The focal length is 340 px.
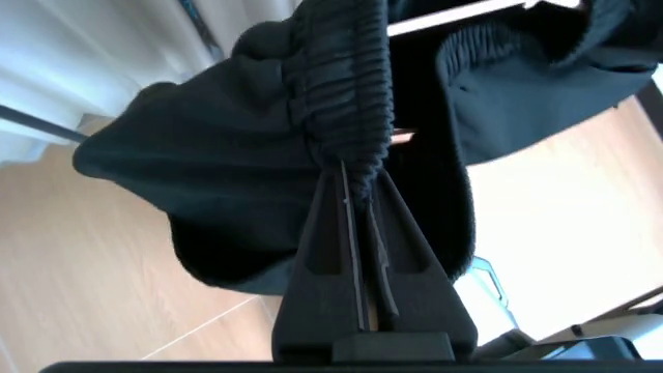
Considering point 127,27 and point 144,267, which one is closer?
point 127,27

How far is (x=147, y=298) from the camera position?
1.181m

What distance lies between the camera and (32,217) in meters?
1.199

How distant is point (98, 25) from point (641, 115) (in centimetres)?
186.9

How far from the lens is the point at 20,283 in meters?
1.177

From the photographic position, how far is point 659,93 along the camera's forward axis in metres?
1.266

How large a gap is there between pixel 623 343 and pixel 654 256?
51.80 inches

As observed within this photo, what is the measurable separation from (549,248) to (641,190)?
44.7 centimetres

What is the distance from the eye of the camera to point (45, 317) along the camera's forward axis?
46.03 inches

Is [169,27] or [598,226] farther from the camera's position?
[598,226]

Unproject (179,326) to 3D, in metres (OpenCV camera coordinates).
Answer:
(-0.513, 0.488, 1.169)

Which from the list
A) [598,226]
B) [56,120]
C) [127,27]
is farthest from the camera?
[598,226]

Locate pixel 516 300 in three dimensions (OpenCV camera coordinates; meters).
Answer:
(0.700, 0.423, 1.239)

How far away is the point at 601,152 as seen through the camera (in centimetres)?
131.3

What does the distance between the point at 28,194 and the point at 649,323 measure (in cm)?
166.2

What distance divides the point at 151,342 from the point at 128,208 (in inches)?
18.74

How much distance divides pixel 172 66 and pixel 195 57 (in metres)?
0.134

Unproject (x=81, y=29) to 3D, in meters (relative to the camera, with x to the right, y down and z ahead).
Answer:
(-0.543, -0.347, 0.741)

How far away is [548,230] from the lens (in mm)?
1274

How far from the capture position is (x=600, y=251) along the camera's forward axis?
1274 mm

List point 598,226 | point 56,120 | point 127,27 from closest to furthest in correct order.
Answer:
point 127,27
point 56,120
point 598,226

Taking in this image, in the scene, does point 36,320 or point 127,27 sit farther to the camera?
point 36,320

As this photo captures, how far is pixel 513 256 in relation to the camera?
49.47 inches
